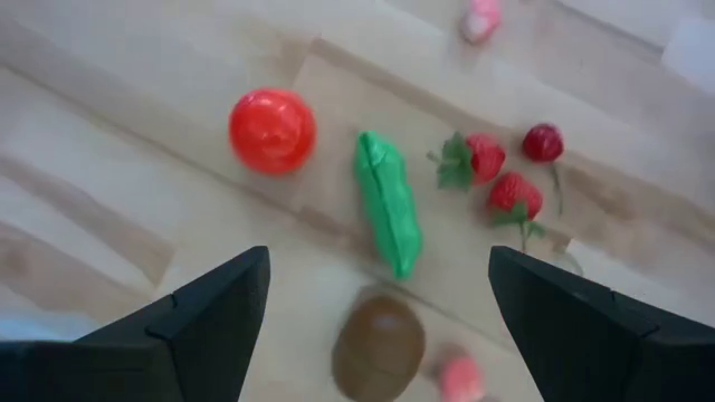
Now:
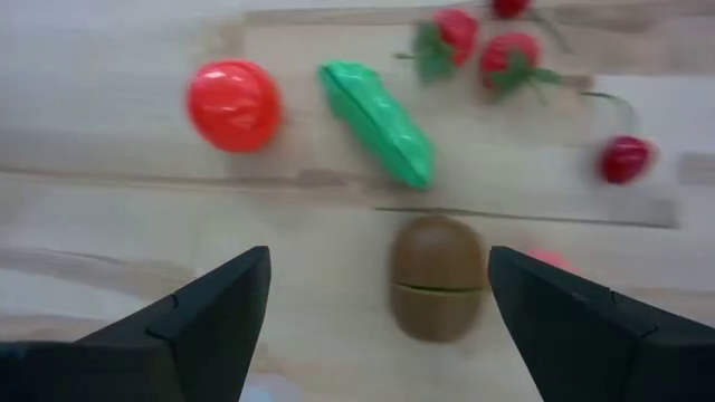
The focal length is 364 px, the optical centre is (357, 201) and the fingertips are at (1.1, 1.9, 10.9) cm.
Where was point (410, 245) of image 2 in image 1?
[369, 319]
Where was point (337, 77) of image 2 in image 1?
[371, 153]
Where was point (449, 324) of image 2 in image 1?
[371, 395]
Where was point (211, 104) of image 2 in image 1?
[253, 125]
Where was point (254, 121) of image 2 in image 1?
[282, 154]
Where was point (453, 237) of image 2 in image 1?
[404, 329]
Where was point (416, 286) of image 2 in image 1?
[358, 359]
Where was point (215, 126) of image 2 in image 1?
[248, 146]
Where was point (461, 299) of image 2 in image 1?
[389, 381]
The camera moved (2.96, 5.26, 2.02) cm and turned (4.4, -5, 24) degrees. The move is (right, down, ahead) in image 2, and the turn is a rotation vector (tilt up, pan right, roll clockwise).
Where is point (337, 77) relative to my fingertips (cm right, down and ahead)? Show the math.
Same point in image 1: (371, 153)
Lens distortion: small
Without the rotation = (371, 153) rotated by (-4.4, 5, -24) degrees = (387, 172)
Parallax in y = 172 − 77 = 95 px
Pixels from centre = 172 − 201 = -29 px
Depth = (focal length × move down − pixels from centre × move ahead) ÷ parallax = (364 × 5.26 − (-29) × 2.02) ÷ 95 = (1914.64 − (-58.58)) ÷ 95 = 1973.22 ÷ 95 = 20.8 cm
Right of the camera = (x − centre x) × depth ÷ focal length = (337 − 357) × 20.8 ÷ 364 = -1.1 cm
Down from the camera = (y − centre y) × depth ÷ focal length = (77 − 201) × 20.8 ÷ 364 = -7.1 cm
Offset = (right, down, depth) − fingertips = (-1.1, -7.1, 20.8) − (1.1, 1.9, 10.9) = (-2.2, -9.0, 9.9) cm
Between the fingers? no
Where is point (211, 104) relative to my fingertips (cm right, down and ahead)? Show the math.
Same point in image 1: (253, 125)
Lens distortion: small
Without the rotation = (253, 125) rotated by (-4.4, 5, -24) degrees = (271, 195)
Parallax in y = 195 − 104 = 91 px
Pixels from centre = 195 − 201 = -6 px
Depth = (focal length × move down − pixels from centre × move ahead) ÷ parallax = (364 × 5.26 − (-6) × 2.02) ÷ 91 = (1914.64 − (-12.12)) ÷ 91 = 1926.76 ÷ 91 = 21.2 cm
Right of the camera = (x − centre x) × depth ÷ focal length = (211 − 357) × 21.2 ÷ 364 = -8.5 cm
Down from the camera = (y − centre y) × depth ÷ focal length = (104 − 201) × 21.2 ÷ 364 = -5.6 cm
Offset = (right, down, depth) − fingertips = (-8.5, -5.6, 21.2) − (1.1, 1.9, 10.9) = (-9.6, -7.5, 10.3) cm
Between the fingers? no
